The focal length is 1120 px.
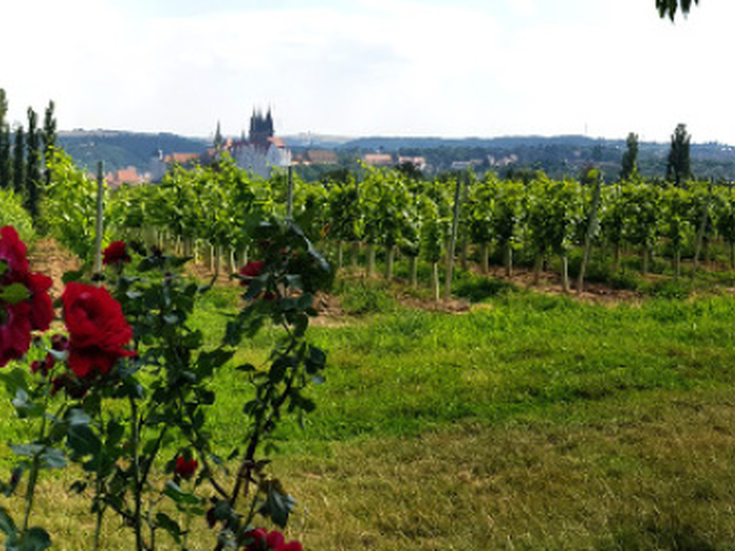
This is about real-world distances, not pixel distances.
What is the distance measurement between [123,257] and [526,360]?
814cm

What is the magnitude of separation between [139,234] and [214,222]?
9778 mm

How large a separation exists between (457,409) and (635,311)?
7432 millimetres

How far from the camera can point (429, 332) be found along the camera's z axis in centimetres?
1223

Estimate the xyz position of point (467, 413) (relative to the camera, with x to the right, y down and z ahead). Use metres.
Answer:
(0.67, 0.98, 8.15)

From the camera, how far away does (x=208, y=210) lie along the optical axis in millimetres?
18083

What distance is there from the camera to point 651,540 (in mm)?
4594

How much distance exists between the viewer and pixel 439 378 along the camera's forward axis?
9412mm

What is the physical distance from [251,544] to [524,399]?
6318 millimetres

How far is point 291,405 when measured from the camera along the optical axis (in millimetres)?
2806

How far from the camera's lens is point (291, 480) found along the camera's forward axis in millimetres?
5914

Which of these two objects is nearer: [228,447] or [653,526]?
[653,526]

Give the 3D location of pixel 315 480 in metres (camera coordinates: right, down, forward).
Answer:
(-0.29, 1.09, 5.96)

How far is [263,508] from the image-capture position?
2.47 meters

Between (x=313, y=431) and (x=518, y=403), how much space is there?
1.91 meters

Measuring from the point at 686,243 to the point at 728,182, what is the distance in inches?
250

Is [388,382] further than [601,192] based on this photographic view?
No

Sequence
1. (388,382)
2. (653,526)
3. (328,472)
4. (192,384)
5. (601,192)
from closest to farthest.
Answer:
(192,384) < (653,526) < (328,472) < (388,382) < (601,192)

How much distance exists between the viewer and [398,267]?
22338 mm

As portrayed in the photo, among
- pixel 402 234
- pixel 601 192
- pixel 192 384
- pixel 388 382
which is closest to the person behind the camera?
pixel 192 384

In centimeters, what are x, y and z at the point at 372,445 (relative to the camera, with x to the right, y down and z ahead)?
(1, 105, 701)

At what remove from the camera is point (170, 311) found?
8.77 ft

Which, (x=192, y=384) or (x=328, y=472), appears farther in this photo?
(x=328, y=472)
